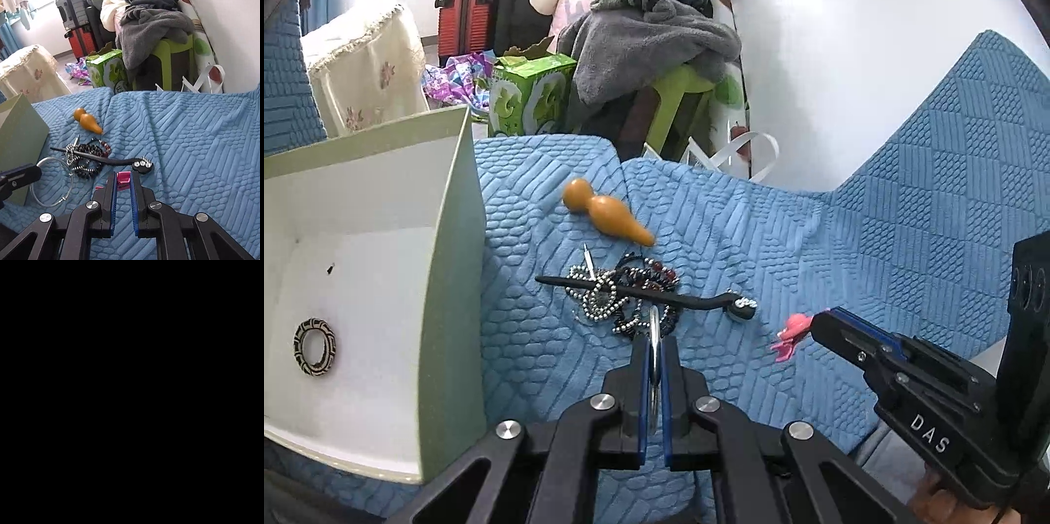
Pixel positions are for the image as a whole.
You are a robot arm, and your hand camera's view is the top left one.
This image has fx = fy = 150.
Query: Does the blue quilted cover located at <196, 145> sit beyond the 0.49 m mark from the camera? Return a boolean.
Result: false
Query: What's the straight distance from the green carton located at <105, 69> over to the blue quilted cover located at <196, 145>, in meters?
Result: 0.591 m
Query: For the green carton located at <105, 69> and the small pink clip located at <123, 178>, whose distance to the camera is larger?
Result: the green carton
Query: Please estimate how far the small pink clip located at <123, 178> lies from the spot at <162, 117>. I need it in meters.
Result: 0.179 m
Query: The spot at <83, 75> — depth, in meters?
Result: 1.165 m
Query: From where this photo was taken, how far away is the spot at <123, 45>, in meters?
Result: 0.603 m
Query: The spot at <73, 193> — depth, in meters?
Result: 0.198 m
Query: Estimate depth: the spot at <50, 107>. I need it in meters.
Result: 0.360 m
